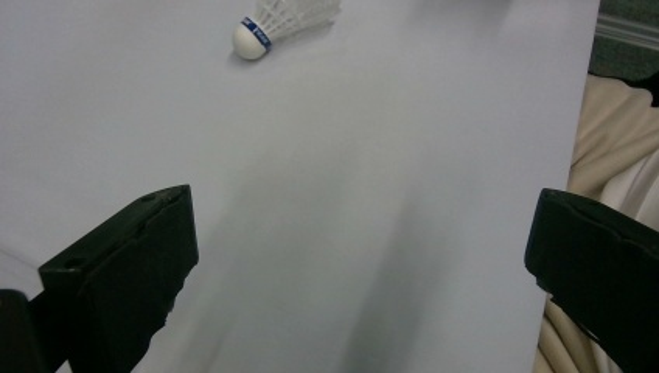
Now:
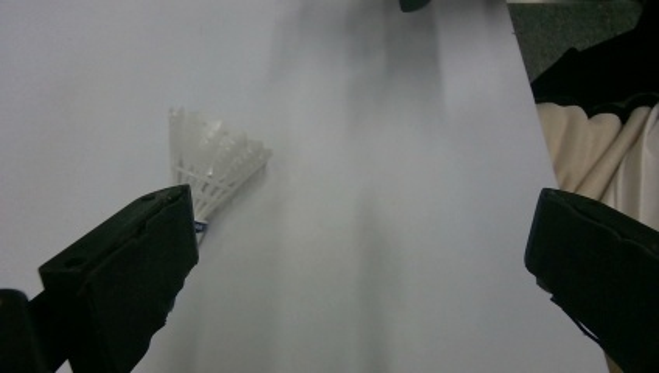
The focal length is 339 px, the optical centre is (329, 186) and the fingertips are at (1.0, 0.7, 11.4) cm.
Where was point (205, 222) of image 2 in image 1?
[270, 42]
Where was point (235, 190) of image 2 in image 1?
[303, 28]
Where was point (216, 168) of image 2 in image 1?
[301, 4]
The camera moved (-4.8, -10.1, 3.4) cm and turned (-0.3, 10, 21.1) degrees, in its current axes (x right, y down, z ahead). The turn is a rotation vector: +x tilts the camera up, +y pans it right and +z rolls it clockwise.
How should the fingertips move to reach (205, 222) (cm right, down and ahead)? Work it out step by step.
Match in image 1: (270, 42)
Lens distortion: small
Without the rotation = (270, 42) rotated by (0.3, -10, -21.1) degrees = (155, 75)
Shift in y = 75 - 222 = -147 px
Pixels from centre = 75 - 186 = -111 px
Depth = (focal length * move down - pixels from centre * move ahead) / shift = (339 * (-10.1) - (-111) * 3.4) / (-147) = (-3423.9 - (-377.4)) / (-147) = -3046.5 / (-147) = 20.7 cm
Right of the camera = (x - centre x) * depth / focal length = (205 - 329) * 20.7 / 339 = -7.6 cm
Down from the camera = (y - centre y) * depth / focal length = (222 - 186) * 20.7 / 339 = 2.2 cm
Offset = (right, down, depth) - fingertips = (-7.6, 2.2, 20.7) - (1.0, 0.7, 11.4) = (-8.6, 1.5, 9.3) cm
If I closed now, would that point be between the fingertips? no
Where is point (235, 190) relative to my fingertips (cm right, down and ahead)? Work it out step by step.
Match in image 1: (303, 28)
Lens distortion: small
Without the rotation = (303, 28) rotated by (0.3, -10, -21.1) degrees = (184, 51)
Shift in y = 51 - 190 = -139 px
Pixels from centre = 51 - 186 = -135 px
Depth = (focal length * move down - pixels from centre * move ahead) / shift = (339 * (-10.1) - (-135) * 3.4) / (-139) = (-3423.9 - (-459)) / (-139) = -2964.9 / (-139) = 21.3 cm
Right of the camera = (x - centre x) * depth / focal length = (235 - 329) * 21.3 / 339 = -5.9 cm
Down from the camera = (y - centre y) * depth / focal length = (190 - 186) * 21.3 / 339 = 0.3 cm
Offset = (right, down, depth) - fingertips = (-5.9, 0.3, 21.3) - (1.0, 0.7, 11.4) = (-6.9, -0.4, 9.9) cm
If I closed now, would that point be between the fingertips? no
